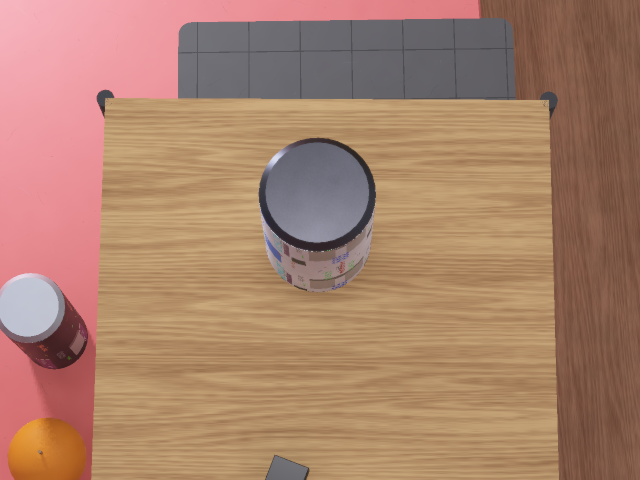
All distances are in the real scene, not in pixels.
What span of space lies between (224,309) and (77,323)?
0.994 ft

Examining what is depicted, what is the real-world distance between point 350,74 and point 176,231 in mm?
416

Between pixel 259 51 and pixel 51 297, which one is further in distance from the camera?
pixel 259 51

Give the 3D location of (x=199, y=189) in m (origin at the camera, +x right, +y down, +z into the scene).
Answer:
(-0.076, -0.032, 1.077)

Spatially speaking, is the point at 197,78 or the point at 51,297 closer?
the point at 51,297

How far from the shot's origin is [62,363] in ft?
4.481

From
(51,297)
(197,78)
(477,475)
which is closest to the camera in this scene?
(477,475)

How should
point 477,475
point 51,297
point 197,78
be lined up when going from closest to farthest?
point 477,475 < point 51,297 < point 197,78

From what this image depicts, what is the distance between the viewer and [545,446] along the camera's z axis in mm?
1039

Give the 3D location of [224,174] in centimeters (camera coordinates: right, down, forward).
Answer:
(-6.1, -4.2, 107.9)

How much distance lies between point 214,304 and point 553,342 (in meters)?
0.212

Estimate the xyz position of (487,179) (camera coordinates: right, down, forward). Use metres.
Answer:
(0.106, -0.038, 1.078)

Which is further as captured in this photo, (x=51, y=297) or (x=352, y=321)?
(x=51, y=297)

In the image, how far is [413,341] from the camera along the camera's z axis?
3.458ft

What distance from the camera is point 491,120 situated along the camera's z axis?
1.087 meters

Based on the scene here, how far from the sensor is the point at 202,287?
106.2 cm

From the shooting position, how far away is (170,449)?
1.039 meters

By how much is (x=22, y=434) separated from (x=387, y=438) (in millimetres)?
398

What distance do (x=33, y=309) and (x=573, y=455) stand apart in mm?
1099

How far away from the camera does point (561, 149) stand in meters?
2.288

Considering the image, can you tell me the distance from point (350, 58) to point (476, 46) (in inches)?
4.26

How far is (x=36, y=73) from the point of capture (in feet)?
4.749

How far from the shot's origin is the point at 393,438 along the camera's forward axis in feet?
3.413
